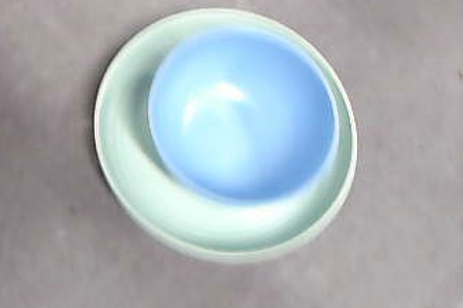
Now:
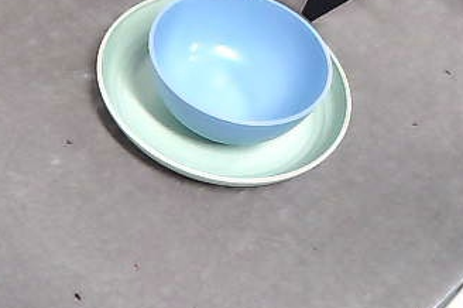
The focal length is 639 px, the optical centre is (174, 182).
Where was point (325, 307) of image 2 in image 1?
out of view
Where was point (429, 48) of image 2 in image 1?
[444, 45]
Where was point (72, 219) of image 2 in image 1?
[83, 298]
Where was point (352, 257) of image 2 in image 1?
out of view
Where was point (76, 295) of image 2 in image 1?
out of view
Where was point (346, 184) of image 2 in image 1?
[347, 228]
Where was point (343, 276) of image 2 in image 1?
out of view
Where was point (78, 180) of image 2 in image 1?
[85, 253]
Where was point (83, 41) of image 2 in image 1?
[78, 77]
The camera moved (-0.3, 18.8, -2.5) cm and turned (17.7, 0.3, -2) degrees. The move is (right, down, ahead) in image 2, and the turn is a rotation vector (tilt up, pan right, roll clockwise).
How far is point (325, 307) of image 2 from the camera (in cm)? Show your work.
In image 1: out of view, so can't triangulate
Depth ≈ 42.3 cm
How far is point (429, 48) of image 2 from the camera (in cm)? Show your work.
In image 1: (444, 45)
Lens distortion: small
Corrected for the turn = (444, 45) rotated by (-17.7, -0.3, 2) degrees = (437, 254)
Parallax in y = 254 − 48 = 206 px
Pixels from centre = 254 − 182 = 72 px
Depth = (focal length × move down − pixels from centre × move ahead) ÷ parallax = (639 × 18.8 − 72 × (-2.5)) ÷ 206 = (12013.2 − (-180)) ÷ 206 = 12193.2 ÷ 206 = 59.2 cm
